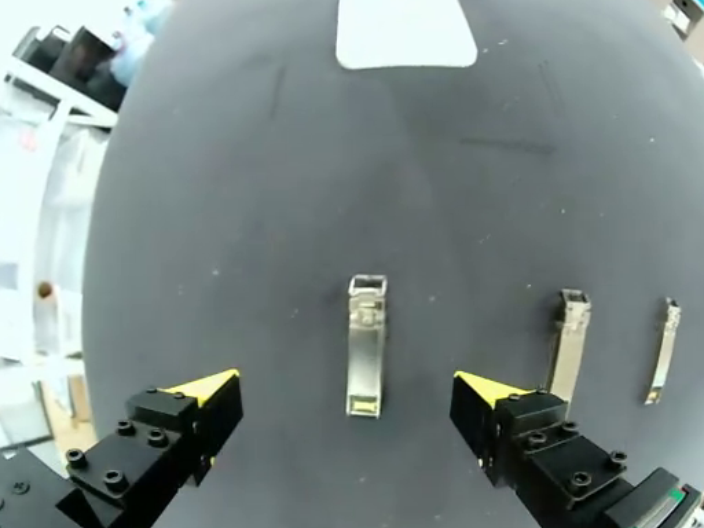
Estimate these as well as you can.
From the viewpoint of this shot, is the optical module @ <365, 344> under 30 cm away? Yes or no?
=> Yes.
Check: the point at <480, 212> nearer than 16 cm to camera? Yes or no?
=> Yes.
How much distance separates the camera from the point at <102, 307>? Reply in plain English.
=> Estimated at 15.9 cm.
